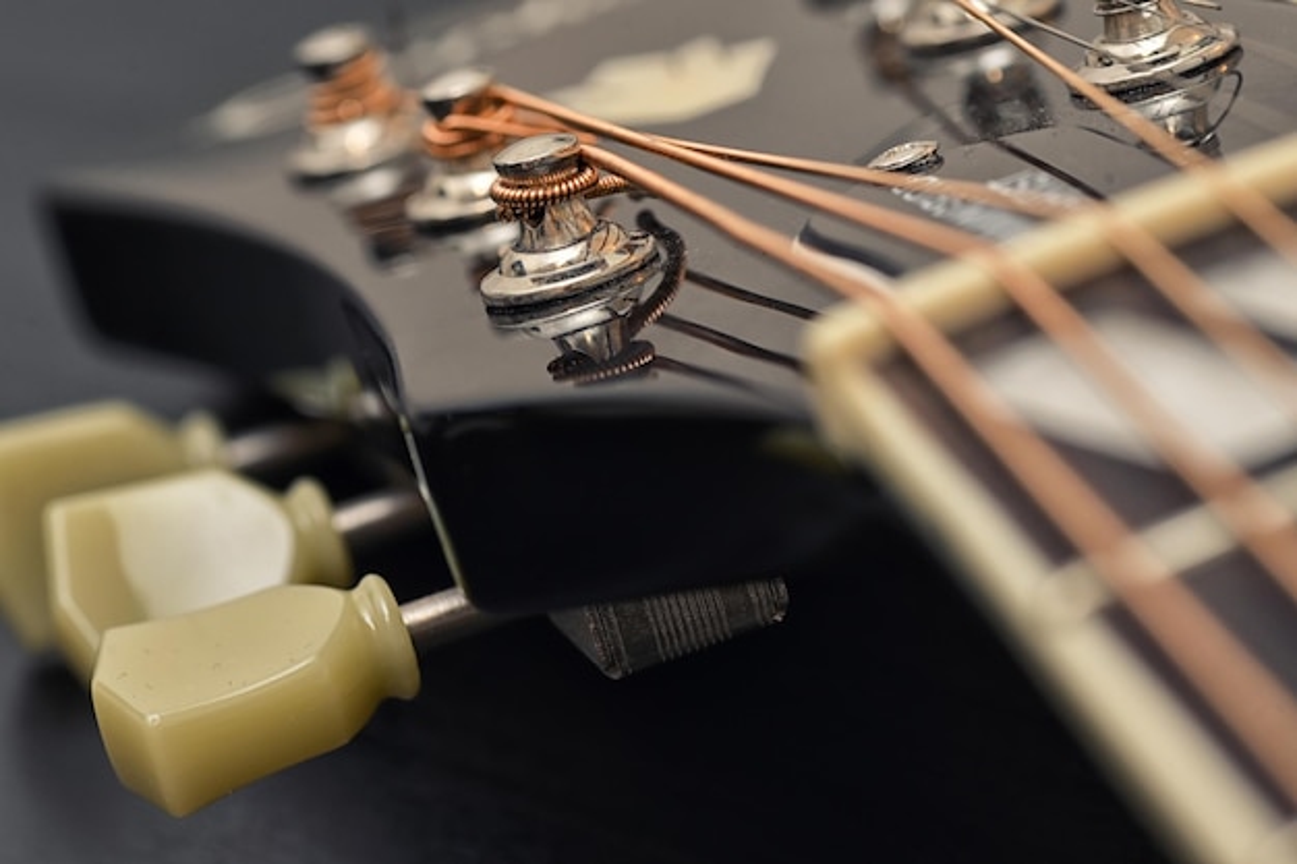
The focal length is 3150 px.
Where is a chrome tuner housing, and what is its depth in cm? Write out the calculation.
Location: (560, 231)
Edge pixels: (512, 144), (591, 289)
Size in the image = √((591 − 512)² + (289 − 144)²) = 165 px
Real size ≈ 1.2 cm
Depth = focal length × real size / size in the image = 3150 × 1.2 / 165 = 22.9 cm
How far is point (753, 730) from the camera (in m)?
0.248
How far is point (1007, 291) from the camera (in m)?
0.188
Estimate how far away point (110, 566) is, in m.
0.254
